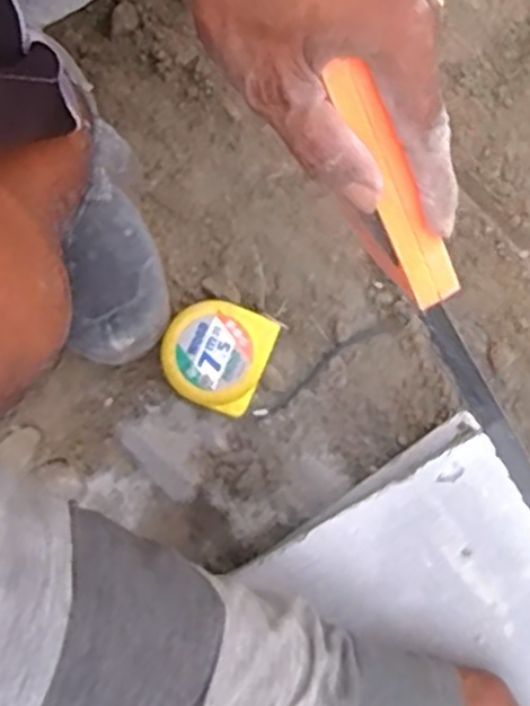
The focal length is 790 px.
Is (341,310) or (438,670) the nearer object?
(438,670)

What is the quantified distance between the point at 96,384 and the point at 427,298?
322 mm

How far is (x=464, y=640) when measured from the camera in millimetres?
430

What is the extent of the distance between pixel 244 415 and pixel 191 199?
0.559 ft

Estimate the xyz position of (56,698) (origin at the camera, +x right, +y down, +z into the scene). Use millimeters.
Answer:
(-71, 119, 293)

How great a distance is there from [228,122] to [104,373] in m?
0.210

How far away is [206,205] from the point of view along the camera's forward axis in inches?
23.85

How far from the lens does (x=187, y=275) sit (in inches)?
23.91

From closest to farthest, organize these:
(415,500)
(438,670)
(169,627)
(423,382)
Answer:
(169,627) < (438,670) < (415,500) < (423,382)

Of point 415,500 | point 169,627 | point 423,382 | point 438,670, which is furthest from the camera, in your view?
point 423,382

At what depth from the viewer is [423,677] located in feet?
1.228

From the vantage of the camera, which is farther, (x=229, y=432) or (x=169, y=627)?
(x=229, y=432)

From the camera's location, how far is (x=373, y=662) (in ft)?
1.206

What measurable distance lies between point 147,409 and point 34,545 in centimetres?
28.4

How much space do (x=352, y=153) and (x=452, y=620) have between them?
269 millimetres

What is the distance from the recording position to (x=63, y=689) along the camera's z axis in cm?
29.4

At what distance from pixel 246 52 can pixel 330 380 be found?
0.344m

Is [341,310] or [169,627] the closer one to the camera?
[169,627]

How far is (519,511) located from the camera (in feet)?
1.437

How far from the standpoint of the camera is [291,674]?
0.342 metres

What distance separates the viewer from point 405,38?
0.884ft

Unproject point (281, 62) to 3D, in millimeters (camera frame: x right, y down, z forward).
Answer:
(6, -106, 279)

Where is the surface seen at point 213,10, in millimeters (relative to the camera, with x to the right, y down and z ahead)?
(-19, -126, 281)
